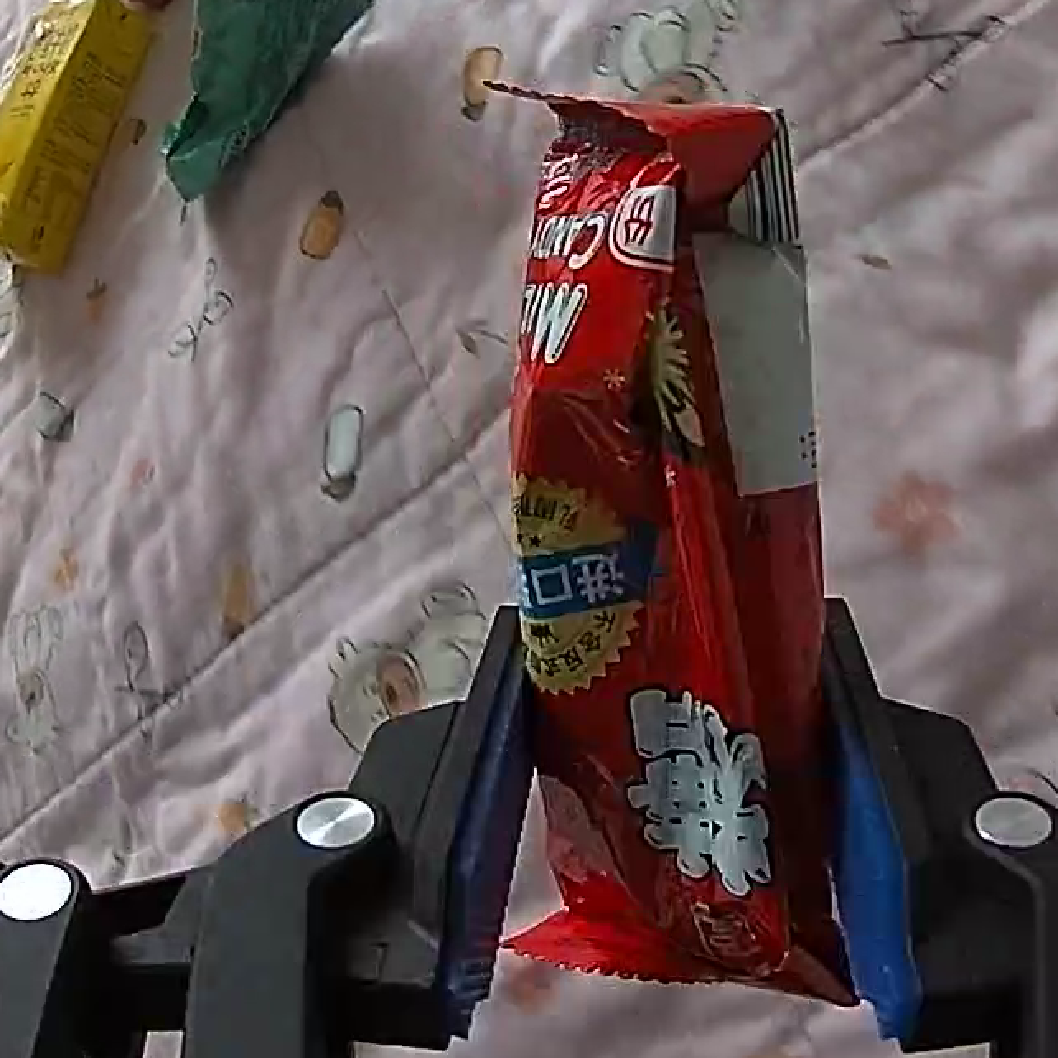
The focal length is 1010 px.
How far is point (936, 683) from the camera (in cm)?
21.0
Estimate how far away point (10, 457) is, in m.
0.358
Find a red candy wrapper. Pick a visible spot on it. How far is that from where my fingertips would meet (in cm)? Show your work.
Where the fingertips would meet: pixel (667, 661), depth ≈ 12.9 cm
Red candy wrapper: pixel (651, 430), depth ≈ 9.6 cm
Forward = object depth − fingertip depth = 9.6 − 12.9 = -3.3 cm
Right of the fingertips ≈ -0.2 cm
Down from the fingertips ≈ -3.2 cm
Total distance = √(forward² + right² + down²) = √((-3.3)² + (-0.2)² + (-3.2)²) = 4.6 cm
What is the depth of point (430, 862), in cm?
7.6
